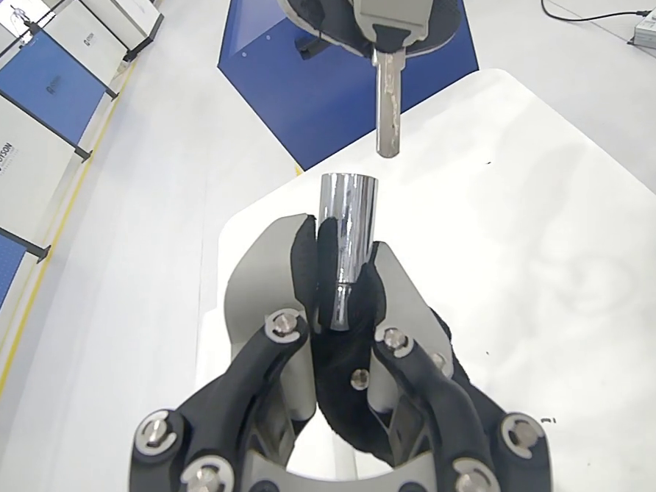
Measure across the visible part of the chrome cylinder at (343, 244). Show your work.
Real size ~ 5.1 cm
Opposite edges: (337, 330), (349, 173)
Size in the image = sqrt((349 - 337)**2 + (330 - 173)**2) = 157 px
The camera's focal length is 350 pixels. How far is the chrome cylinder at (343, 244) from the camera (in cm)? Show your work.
Depth = focal length * real size / size in the image = 350 * 5.1 / 157 = 11.4 cm
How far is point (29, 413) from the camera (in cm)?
183.1
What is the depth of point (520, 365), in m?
0.336
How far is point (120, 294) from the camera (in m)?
1.985
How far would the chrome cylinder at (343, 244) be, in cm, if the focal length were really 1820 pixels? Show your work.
Depth = focal length * real size / size in the image = 1820 * 5.1 / 157 = 59.1 cm
